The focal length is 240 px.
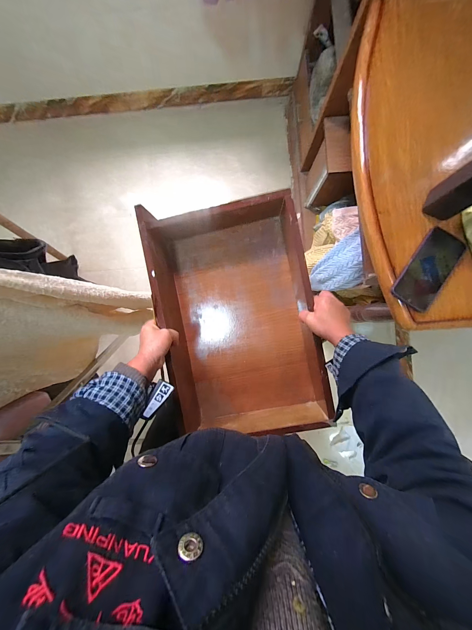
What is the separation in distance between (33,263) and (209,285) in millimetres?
331

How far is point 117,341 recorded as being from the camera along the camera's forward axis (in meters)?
0.89

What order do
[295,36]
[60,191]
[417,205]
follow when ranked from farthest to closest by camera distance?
[60,191], [295,36], [417,205]

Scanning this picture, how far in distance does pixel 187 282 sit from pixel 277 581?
0.53 m

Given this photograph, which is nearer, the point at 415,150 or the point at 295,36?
the point at 415,150

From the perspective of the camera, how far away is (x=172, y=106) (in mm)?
1226

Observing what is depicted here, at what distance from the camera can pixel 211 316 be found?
1.944 ft

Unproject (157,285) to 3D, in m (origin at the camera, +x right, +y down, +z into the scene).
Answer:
(-0.157, -0.059, 0.488)

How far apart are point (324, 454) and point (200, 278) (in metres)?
0.46

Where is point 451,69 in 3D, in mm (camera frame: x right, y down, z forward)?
(439, -500, 496)

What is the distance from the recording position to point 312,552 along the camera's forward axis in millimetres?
177

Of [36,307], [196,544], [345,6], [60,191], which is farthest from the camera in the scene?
[60,191]

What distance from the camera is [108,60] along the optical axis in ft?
3.13

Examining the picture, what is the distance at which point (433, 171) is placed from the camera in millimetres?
490

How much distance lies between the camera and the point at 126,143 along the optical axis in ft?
3.86

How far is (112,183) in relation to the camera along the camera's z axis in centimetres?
119.1

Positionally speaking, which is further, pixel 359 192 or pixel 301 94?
pixel 301 94

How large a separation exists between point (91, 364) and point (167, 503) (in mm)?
728

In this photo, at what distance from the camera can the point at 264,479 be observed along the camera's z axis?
193mm

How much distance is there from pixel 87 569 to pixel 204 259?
0.54m

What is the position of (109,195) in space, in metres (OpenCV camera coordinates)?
(-0.621, -0.587, 1.194)

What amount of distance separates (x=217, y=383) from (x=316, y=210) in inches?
36.61

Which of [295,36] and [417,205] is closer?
[417,205]
